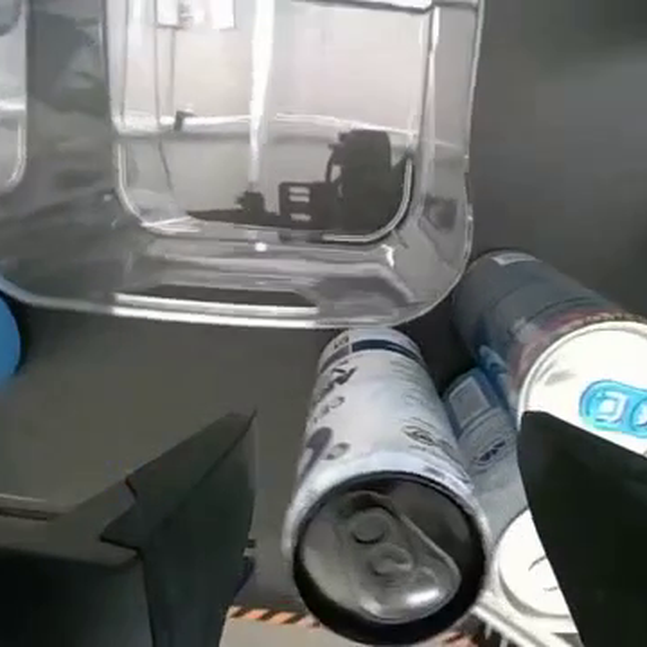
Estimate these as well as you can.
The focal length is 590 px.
Along the direction of approach, how far does the blue-topped can at (604,367) lie ahead of the tips (metres)?

0.059 m.

The blue-topped can at (604,367) sits on which side of the fingers, left or right?

Right.

How far apart are the jaw tips and the dark grey can at (385,495) (metres)?

0.057 m.

